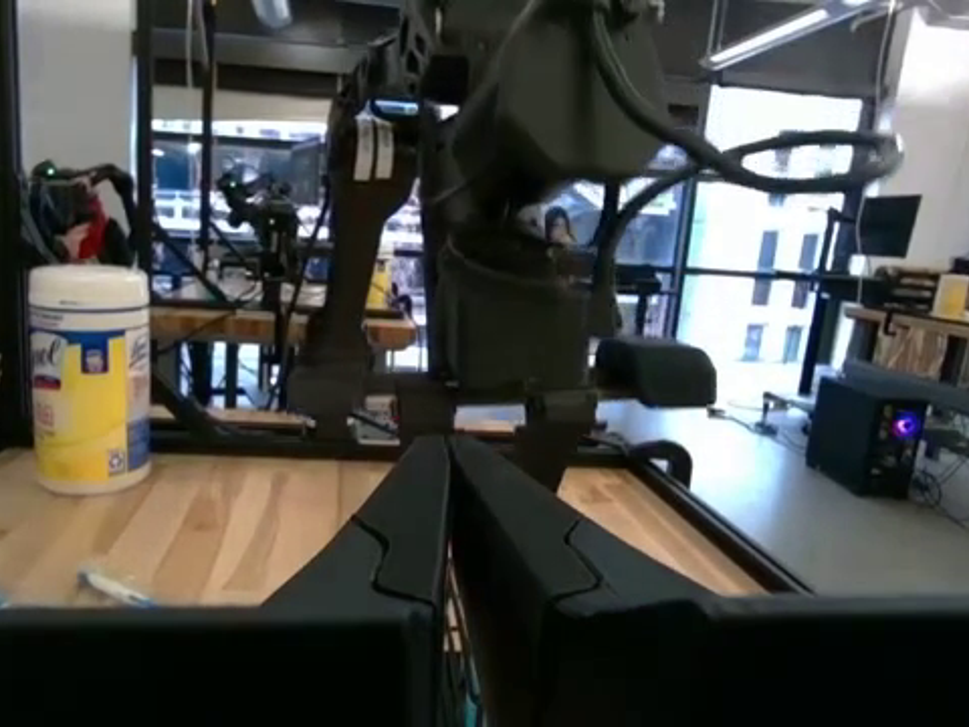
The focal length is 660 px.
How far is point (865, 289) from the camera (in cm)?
344.4
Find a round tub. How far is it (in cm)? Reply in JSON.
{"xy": [89, 378], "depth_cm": 59.6}
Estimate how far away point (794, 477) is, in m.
3.05
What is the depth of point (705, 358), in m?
0.29
